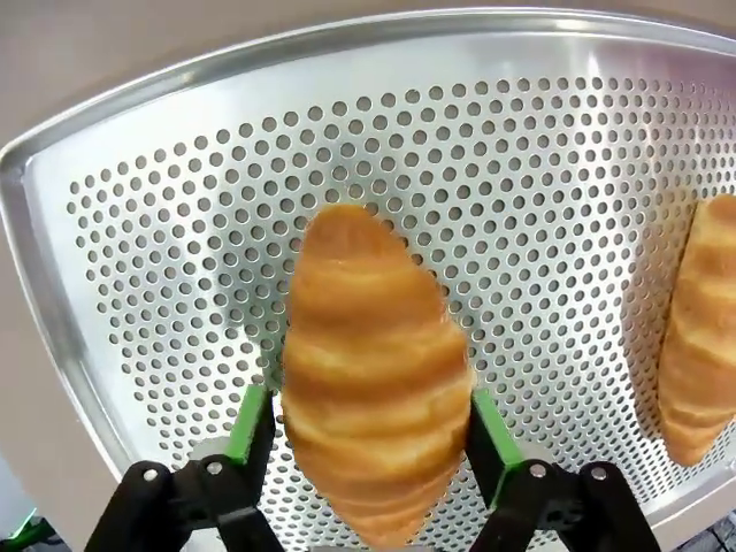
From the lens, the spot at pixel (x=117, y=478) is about 16 cm away.
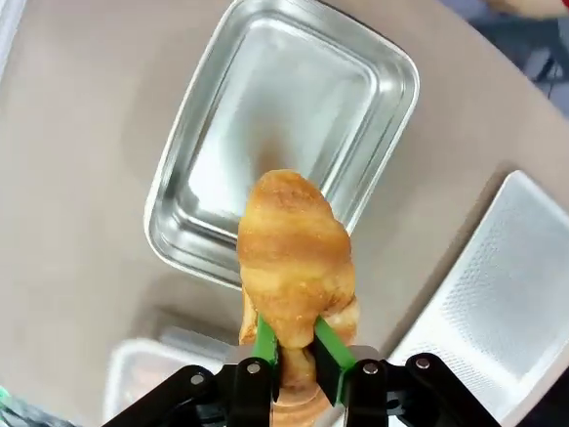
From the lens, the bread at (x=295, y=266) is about 12 cm away.
